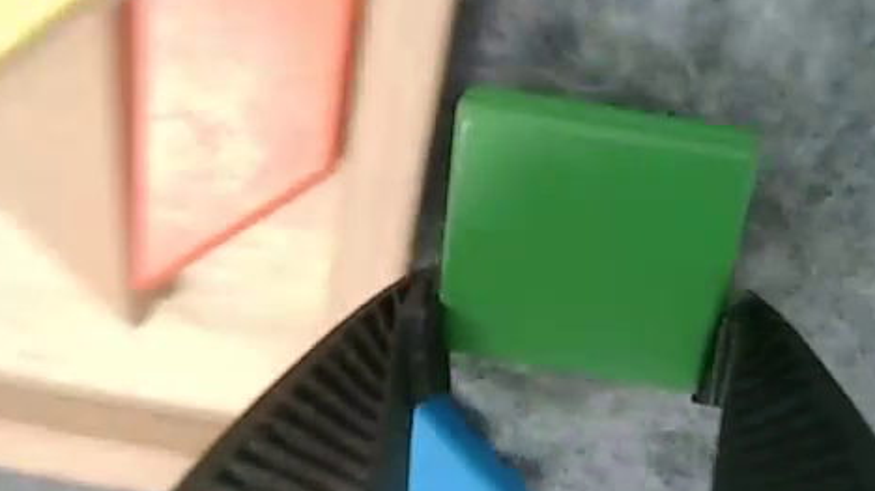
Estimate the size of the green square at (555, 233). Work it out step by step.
Real span ≈ 3.9 cm
Edges: (448, 216), (734, 262)
Span in the image = √((734 - 448)² + (262 - 216)²) = 290 px
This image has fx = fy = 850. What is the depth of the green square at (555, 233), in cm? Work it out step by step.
Depth = focal length · real span / span in the image = 850 · 3.9 / 290 = 11.4 cm
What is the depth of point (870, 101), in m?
0.121
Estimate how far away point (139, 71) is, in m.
0.112
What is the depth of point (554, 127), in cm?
10.6
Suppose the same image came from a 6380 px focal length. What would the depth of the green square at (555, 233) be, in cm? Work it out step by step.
Depth = focal length · real span / span in the image = 6380 · 3.9 / 290 = 85.8 cm
